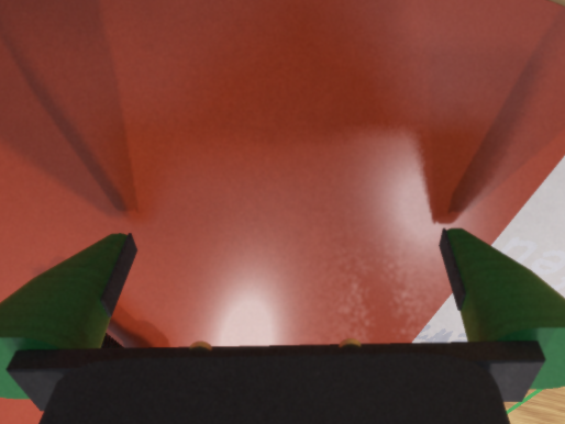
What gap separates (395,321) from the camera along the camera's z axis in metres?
0.196

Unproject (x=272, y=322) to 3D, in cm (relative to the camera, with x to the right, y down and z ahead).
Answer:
(-0.4, 4.7, 20.0)

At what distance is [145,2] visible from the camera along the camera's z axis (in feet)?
0.369

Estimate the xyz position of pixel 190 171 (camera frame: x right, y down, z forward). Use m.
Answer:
(-0.028, -0.013, 0.147)

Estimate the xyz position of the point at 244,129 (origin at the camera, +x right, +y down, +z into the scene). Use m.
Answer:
(-0.011, -0.024, 0.135)

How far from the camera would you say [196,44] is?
4.67 inches

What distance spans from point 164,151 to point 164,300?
7.5 centimetres

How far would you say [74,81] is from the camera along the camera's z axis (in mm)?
128

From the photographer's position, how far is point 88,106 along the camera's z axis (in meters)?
0.133

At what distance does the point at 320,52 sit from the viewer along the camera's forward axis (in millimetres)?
117

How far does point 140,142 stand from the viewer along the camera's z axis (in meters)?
0.140

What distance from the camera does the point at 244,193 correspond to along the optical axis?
15.2 cm

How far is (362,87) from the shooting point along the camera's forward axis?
123 millimetres

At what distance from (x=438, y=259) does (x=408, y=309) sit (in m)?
0.031
